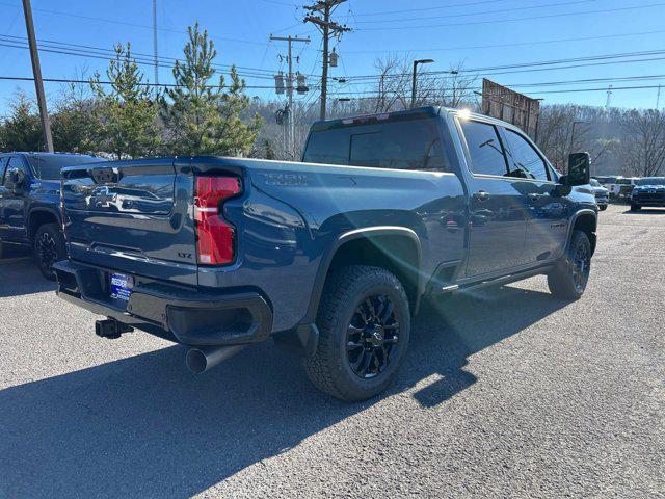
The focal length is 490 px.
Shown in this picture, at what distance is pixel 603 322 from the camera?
5109mm

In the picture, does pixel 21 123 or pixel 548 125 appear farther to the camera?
pixel 548 125

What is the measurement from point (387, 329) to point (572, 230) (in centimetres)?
351

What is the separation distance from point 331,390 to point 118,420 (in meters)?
1.32

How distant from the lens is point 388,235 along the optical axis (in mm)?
3264

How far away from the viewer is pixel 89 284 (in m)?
3.23

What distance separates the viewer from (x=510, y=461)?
8.48ft

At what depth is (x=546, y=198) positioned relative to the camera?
16.7ft

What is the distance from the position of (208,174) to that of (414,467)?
1827mm

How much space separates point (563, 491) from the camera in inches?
92.2

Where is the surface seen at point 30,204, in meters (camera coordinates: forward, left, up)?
(6.74, 4.18, 0.63)

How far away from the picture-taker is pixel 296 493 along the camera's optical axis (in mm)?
2322

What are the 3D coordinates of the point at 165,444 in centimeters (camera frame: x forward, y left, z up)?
(272, 93, -109)

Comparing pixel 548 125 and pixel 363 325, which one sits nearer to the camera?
pixel 363 325

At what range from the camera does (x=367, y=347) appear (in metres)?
3.25

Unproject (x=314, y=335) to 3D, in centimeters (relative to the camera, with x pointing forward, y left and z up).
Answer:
(284, 11, -50)

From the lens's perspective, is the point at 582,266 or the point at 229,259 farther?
the point at 582,266

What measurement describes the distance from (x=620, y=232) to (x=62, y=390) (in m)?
15.5

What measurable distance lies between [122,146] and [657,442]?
21566mm

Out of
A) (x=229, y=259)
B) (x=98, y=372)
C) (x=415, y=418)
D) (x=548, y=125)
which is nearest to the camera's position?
(x=229, y=259)

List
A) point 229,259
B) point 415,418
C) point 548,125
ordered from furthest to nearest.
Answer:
point 548,125 → point 415,418 → point 229,259

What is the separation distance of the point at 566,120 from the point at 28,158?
63166 mm

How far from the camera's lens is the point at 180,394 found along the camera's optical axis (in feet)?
11.0
